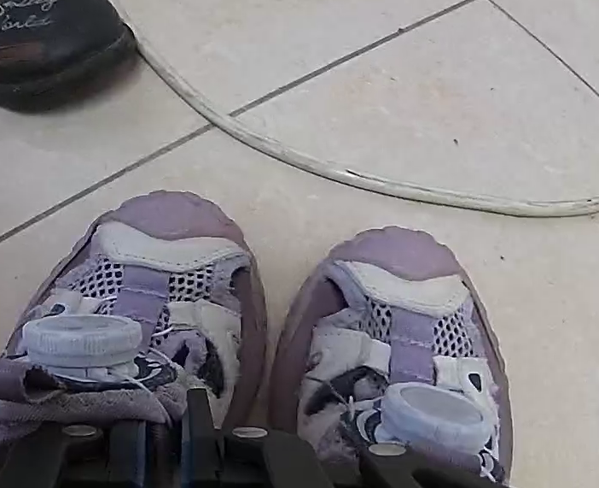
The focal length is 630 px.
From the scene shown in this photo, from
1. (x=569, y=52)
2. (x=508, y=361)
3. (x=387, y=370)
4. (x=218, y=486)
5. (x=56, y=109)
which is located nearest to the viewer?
(x=218, y=486)

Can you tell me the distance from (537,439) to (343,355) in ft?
0.325

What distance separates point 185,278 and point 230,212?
89mm

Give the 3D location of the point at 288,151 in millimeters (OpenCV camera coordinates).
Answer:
(-4, -40, 277)

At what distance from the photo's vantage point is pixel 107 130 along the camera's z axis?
27.5 centimetres

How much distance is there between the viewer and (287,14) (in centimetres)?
32.9

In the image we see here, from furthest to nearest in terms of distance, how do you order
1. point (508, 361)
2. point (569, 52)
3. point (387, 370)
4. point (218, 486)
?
point (569, 52)
point (508, 361)
point (387, 370)
point (218, 486)

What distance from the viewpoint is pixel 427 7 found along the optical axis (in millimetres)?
347

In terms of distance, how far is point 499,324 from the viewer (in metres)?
0.252

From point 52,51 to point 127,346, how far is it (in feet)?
0.609

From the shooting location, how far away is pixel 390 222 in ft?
0.882

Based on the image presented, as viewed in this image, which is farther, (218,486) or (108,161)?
(108,161)

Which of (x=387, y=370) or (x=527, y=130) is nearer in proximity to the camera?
(x=387, y=370)

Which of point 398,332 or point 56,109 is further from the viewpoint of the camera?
point 56,109

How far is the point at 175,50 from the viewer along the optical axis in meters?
0.305

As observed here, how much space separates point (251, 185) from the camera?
0.882 feet

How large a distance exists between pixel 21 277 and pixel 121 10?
164 millimetres

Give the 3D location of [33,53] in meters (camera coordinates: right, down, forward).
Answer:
(-0.114, -0.085, 0.252)

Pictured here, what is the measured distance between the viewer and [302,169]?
0.906 ft

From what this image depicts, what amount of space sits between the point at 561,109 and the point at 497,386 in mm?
187

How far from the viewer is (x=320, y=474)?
0.083 metres

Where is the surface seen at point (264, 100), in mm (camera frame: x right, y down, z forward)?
(-15, -68, 295)

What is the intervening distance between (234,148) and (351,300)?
10.6cm
